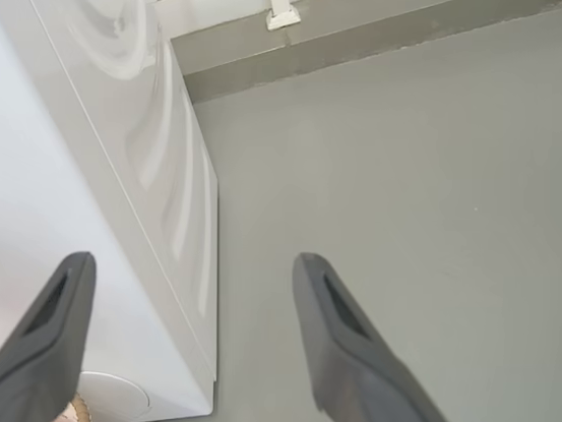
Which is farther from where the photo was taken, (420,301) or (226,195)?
(226,195)

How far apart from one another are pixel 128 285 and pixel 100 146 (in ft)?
0.365

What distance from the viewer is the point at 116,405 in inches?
19.08

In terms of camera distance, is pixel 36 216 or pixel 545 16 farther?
pixel 545 16

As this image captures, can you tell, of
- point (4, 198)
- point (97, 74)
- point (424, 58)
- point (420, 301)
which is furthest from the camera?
point (424, 58)

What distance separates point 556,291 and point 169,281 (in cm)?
40.4

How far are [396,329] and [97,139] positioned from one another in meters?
0.391

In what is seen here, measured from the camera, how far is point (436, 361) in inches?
21.47

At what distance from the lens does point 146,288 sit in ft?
1.291

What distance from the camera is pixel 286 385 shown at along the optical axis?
551 millimetres

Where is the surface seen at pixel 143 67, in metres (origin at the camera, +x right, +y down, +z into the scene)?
(-0.147, -0.155, 0.513)

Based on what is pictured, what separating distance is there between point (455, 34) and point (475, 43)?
59 mm

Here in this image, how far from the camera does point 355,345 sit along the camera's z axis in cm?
8.4

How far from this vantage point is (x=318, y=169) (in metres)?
0.826

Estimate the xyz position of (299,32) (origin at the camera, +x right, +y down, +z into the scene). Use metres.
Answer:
(0.037, -0.381, 1.069)

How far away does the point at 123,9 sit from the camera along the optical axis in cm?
47.6

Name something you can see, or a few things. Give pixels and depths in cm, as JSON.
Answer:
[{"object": "low step", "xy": [442, 14], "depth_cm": 104.2}]

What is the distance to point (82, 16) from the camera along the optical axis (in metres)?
0.361
